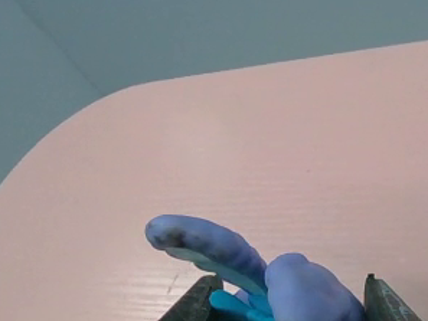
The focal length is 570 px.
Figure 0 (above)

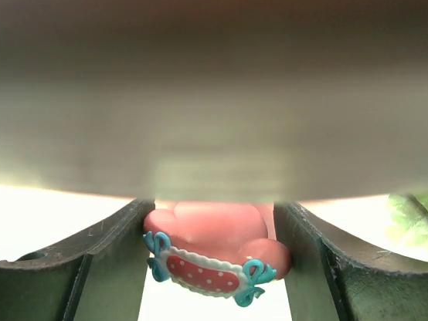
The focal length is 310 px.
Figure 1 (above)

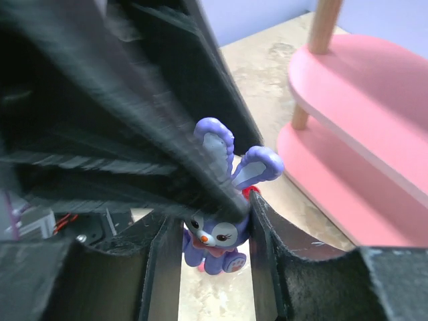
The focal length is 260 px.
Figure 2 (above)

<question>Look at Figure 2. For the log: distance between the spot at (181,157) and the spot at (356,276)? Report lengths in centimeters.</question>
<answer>5.5</answer>
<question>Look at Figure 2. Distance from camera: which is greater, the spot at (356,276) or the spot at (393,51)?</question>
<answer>spot at (393,51)</answer>
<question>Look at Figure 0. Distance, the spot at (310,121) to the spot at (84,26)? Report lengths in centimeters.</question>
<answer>56.6</answer>
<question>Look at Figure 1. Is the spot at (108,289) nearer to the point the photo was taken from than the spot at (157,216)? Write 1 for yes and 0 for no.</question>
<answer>1</answer>
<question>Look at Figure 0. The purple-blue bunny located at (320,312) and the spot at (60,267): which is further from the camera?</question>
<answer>spot at (60,267)</answer>
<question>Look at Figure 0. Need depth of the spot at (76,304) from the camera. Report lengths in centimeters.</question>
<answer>23.2</answer>
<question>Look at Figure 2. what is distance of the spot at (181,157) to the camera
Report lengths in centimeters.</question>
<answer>7.7</answer>
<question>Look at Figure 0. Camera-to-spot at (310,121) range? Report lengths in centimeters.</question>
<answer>22.1</answer>
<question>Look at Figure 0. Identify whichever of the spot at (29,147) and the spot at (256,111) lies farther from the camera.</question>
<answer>spot at (29,147)</answer>
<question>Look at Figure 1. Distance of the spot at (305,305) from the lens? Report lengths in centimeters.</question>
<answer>9.6</answer>
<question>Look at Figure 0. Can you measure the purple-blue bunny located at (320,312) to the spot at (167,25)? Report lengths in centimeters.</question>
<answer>59.9</answer>
